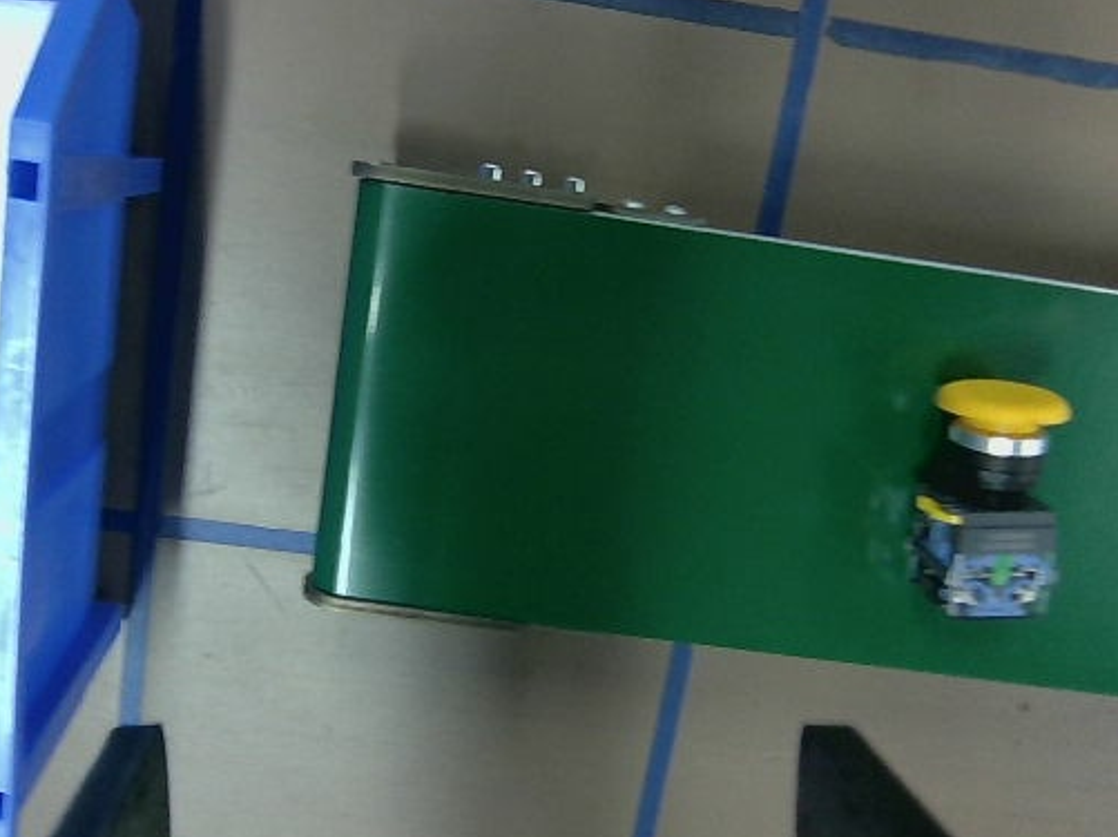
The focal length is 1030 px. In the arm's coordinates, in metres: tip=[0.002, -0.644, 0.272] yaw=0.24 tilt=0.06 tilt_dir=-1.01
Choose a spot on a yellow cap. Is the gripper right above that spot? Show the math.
Yellow cap: pixel (1009, 409)
Going straight down, the gripper lands at: (440, 439)
Error right in the picture ≈ 0.194 m
Error up in the picture ≈ 0.008 m
Picture right, in the arm's axes = (cos(yaw), sin(yaw)) = (cos(0.24), sin(0.24)) = (0.971, 0.238)
Picture up, in the arm's axes = (-sin(yaw), cos(yaw)) = (-0.238, 0.971)
Move = error right × picture right + error up × picture up = 0.194 × (0.971, 0.238) + 0.008 × (-0.238, 0.971) = (0.186, 0.054) m
Target = tip + move = (0.002, -0.644) + (0.186, 0.054) = (0.188, -0.590) m
Length of the move = √(0.186² + 0.054²) = 0.194 m
Lined up (within 0.02 m)? 0.194 ≥ 0.02, so no
